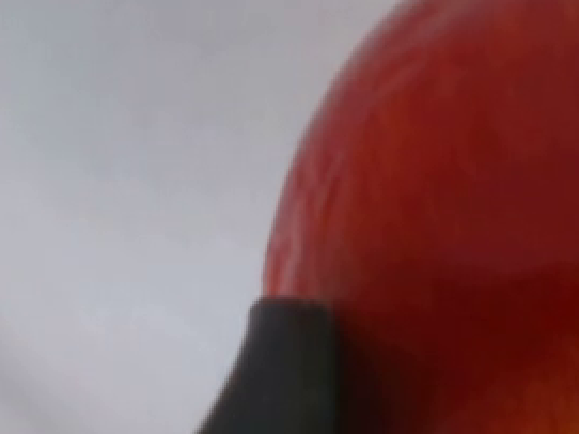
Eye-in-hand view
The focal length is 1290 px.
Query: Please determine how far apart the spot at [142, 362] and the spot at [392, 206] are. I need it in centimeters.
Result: 10.9 cm
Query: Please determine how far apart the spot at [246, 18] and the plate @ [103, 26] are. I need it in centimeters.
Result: 2.1 cm
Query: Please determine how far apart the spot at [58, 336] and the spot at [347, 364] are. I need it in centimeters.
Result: 10.9 cm
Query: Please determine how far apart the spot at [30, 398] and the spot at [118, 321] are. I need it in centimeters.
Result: 1.8 cm
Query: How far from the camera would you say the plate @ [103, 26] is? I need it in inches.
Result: 7.2 in
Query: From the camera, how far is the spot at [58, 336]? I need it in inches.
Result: 7.9 in
